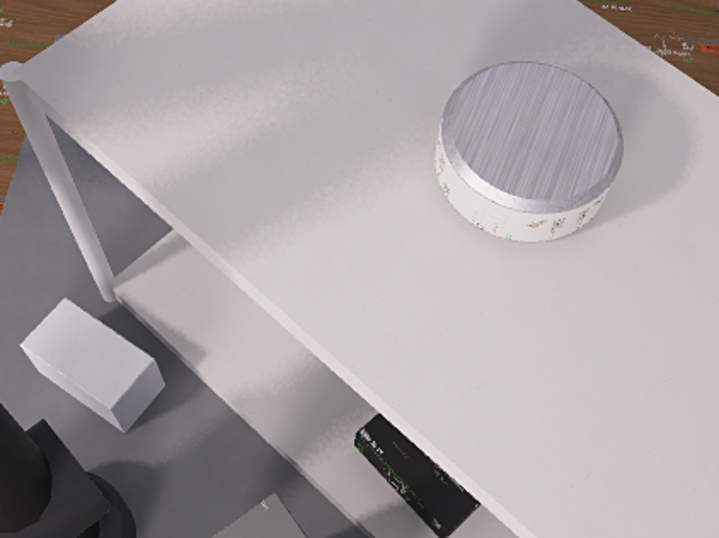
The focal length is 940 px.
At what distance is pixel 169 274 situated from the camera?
0.69m

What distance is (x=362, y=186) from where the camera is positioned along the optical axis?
0.45 meters

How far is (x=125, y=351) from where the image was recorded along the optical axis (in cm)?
62.7

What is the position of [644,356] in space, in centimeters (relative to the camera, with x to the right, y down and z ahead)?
(12.7, 3.9, 41.6)

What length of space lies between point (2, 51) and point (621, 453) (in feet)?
4.99

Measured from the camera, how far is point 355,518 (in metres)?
0.62

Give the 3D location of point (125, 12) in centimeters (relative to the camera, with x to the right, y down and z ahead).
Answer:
(-12.2, -13.4, 49.3)

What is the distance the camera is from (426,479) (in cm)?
60.1

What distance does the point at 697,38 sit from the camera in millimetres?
1733

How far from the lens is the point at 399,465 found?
60.4cm

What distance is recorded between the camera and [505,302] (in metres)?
0.43

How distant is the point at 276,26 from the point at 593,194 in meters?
0.19

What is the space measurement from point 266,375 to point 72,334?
0.433 ft

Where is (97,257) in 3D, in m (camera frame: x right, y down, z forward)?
(-0.176, -0.008, 0.640)

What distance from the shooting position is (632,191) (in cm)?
45.6
